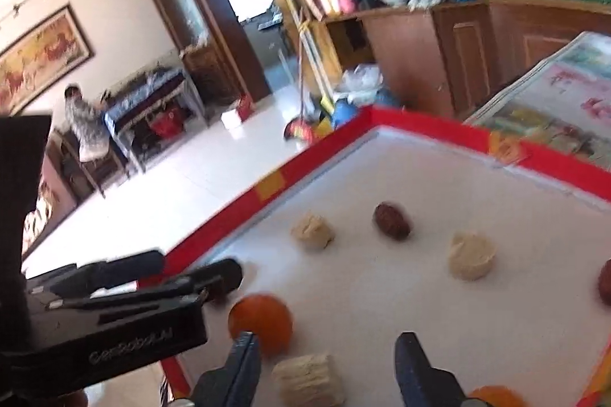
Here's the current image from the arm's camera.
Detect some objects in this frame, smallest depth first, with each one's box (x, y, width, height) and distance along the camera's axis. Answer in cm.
beige crumbly candy block: [448, 232, 48, 49], 16.3 cm
beige crumbly candy block: [291, 213, 43, 38], 21.3 cm
wooden cabinet: [356, 1, 145, 119], 120.9 cm
wooden cabinet: [182, 41, 57, 64], 341.9 cm

